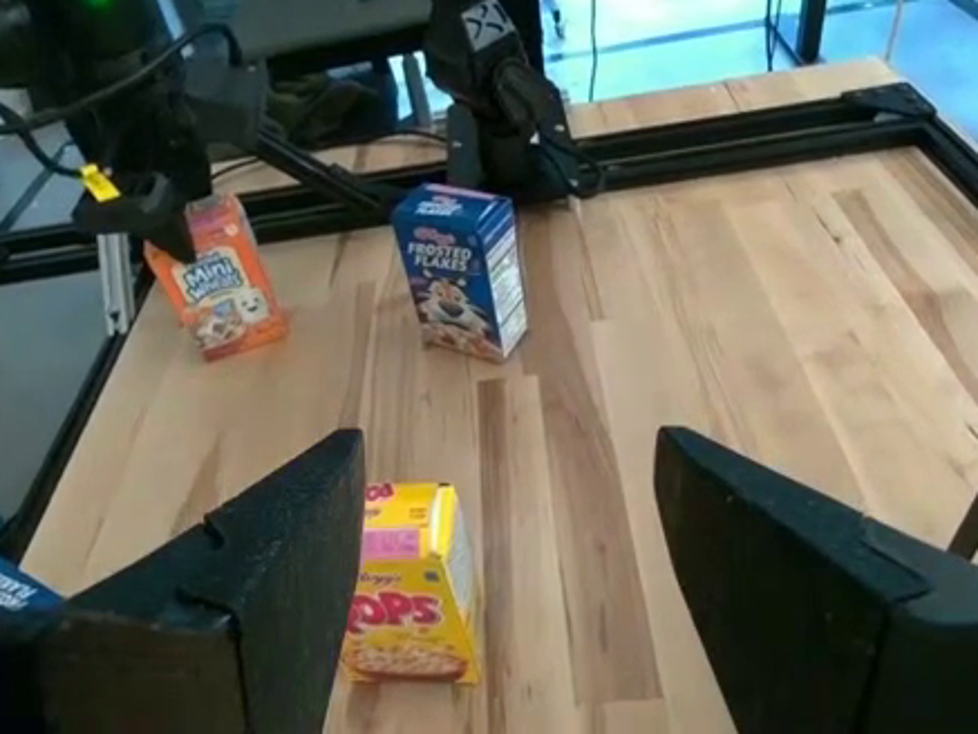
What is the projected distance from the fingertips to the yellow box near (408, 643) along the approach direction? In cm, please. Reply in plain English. Only counting the approach direction, the yellow box near (408, 643) is forward of the fingertip plane by 18.1 centimetres.
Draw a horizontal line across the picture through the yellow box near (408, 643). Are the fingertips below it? No.
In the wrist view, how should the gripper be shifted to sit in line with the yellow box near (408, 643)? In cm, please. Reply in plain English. Depth aside, aligning with the yellow box near (408, 643) needs a move of 3.2 centimetres to the left and 21.0 centimetres down.
